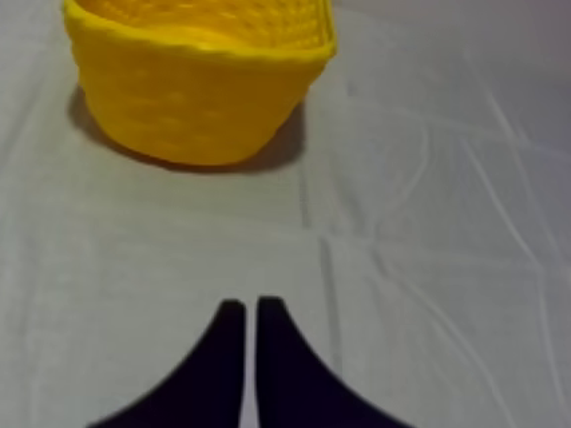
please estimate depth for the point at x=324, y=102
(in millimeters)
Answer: 465 mm
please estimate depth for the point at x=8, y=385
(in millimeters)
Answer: 228 mm
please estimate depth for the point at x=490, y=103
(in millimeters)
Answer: 564 mm
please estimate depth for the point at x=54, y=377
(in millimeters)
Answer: 239 mm
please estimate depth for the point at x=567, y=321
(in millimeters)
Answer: 365 mm
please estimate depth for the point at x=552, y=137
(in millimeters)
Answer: 562 mm
